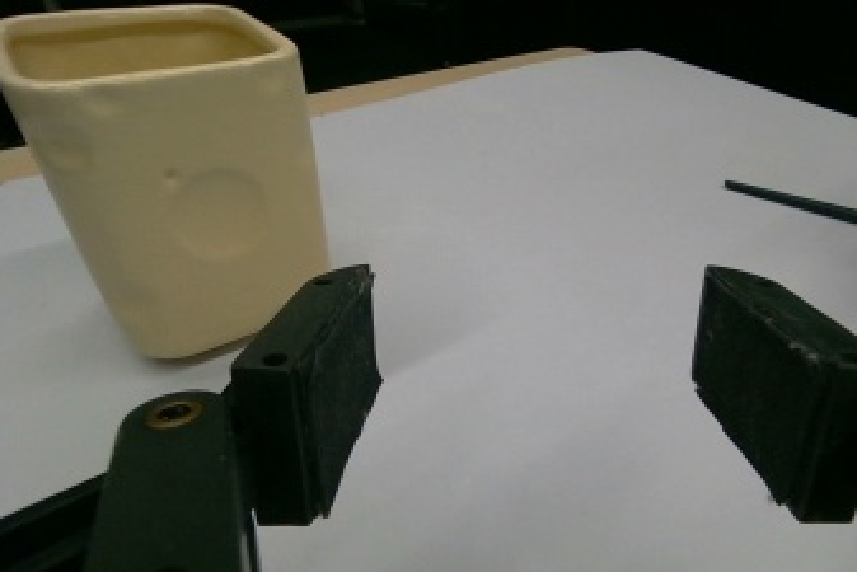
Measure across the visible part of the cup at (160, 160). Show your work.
True span ≈ 8.3 cm
Edge pixels: (58, 208), (307, 92)
Span in the image = √((307 - 58)² + (208 - 92)²) = 275 px
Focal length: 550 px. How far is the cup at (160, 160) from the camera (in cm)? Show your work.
Distance from the camera = focal length × true span / span in the image = 550 × 8.3 / 275 = 16.6 cm
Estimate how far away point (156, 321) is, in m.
0.19
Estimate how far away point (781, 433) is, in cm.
7.9
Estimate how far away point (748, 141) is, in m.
0.43
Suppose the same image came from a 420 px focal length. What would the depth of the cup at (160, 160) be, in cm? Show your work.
Distance from the camera = focal length × true span / span in the image = 420 × 8.3 / 275 = 12.7 cm
